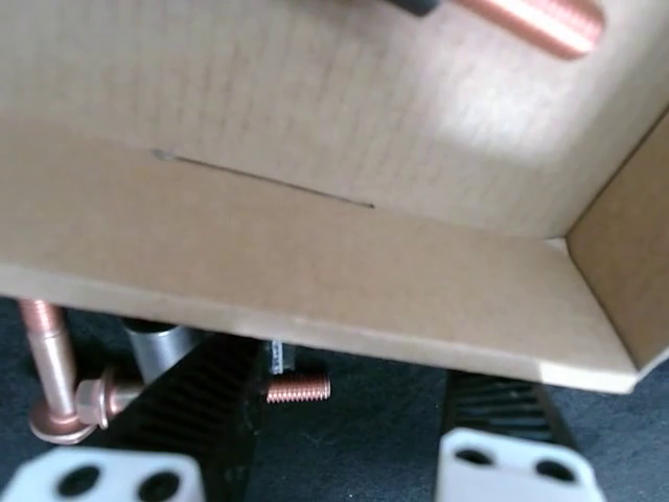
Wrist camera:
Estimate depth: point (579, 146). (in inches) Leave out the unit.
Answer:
3.9
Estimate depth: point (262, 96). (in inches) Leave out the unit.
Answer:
3.8
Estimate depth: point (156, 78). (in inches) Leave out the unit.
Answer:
3.8
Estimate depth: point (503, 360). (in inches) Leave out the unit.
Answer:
3.6
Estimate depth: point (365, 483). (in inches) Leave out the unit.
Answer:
6.8
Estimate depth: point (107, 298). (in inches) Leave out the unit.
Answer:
3.2
